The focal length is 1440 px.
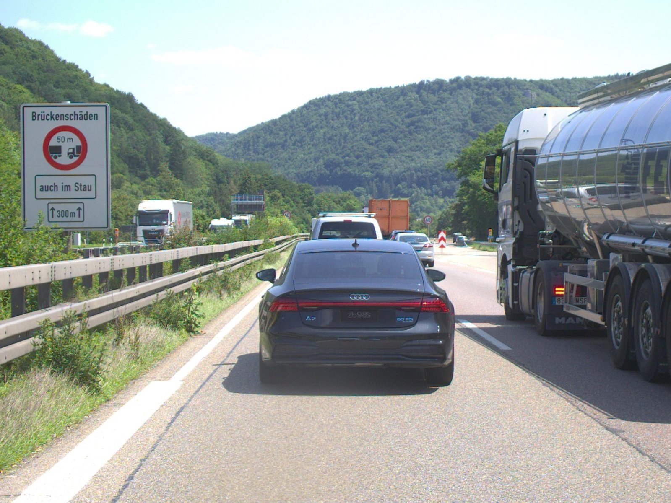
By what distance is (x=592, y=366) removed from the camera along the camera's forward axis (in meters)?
16.3

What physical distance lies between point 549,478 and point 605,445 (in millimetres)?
1585

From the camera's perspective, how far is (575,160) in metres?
19.8

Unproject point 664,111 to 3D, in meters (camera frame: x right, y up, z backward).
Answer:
(3.58, 1.52, -15.61)

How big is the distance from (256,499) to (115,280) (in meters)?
11.5

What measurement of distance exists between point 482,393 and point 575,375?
2.16 metres

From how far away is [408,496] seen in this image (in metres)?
8.21

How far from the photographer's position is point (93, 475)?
29.2ft

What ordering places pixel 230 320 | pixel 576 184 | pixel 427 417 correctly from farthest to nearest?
pixel 230 320 > pixel 576 184 > pixel 427 417

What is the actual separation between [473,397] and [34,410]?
14.9ft

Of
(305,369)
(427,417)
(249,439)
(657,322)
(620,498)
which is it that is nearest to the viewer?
(620,498)

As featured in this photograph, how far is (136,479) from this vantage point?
8767mm

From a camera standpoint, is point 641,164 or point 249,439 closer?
point 249,439

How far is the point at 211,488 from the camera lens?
844 centimetres

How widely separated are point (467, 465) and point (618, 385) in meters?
5.23

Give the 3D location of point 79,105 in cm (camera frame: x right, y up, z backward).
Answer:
(-409, 232, -2299)

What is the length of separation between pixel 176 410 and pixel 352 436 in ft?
6.61

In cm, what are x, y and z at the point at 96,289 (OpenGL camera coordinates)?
(-287, -45, -1732)

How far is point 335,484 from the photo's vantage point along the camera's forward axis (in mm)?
8496

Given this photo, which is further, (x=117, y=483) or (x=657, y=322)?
(x=657, y=322)

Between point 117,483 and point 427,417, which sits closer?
point 117,483

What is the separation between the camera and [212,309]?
23.6 meters

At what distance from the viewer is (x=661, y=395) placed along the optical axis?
13.4 metres
